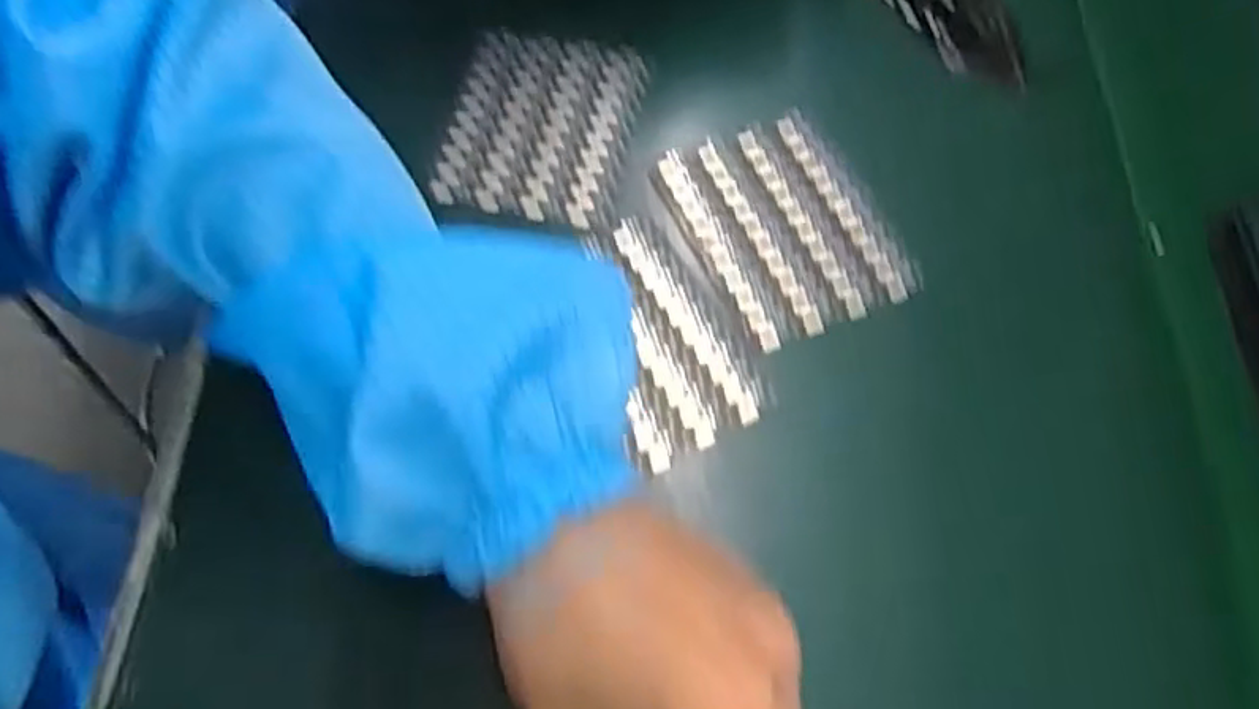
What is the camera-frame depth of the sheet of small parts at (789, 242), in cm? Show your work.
Edge pixels: (717, 136), (842, 320)
True size across the line of sight ≈ 9.6 cm
Apparent size = √((842 - 717)² + (320 - 136)²) = 222 px
Focal length ≈ 970 px
Distance from the camera = focal length · true size / apparent size = 970 · 9.6 / 222 = 41.9 cm
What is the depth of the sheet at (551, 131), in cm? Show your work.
Edge pixels: (580, 40), (533, 224)
True size across the line of sight ≈ 8.7 cm
Apparent size = √((580 - 533)² + (224 - 40)²) = 190 px
Distance from the camera = focal length · true size / apparent size = 970 · 8.7 / 190 = 44.4 cm
